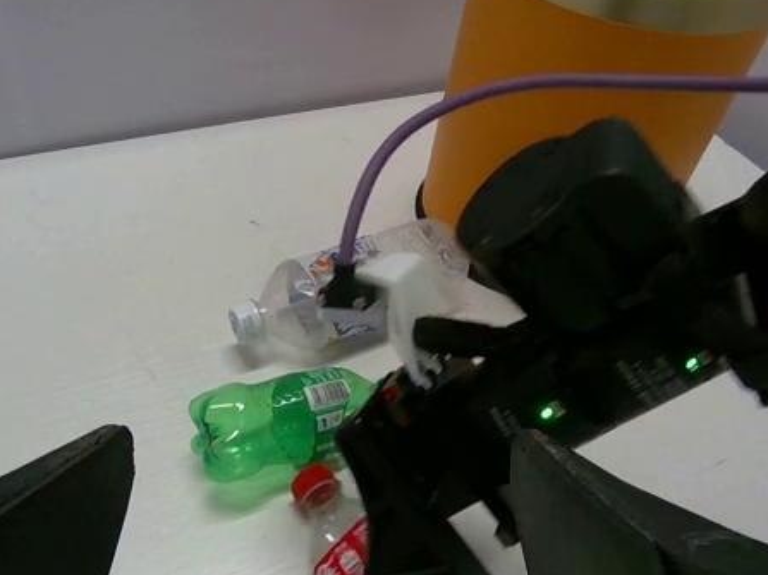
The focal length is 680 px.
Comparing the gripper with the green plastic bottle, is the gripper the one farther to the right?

Yes.

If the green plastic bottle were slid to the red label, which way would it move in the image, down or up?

Down.

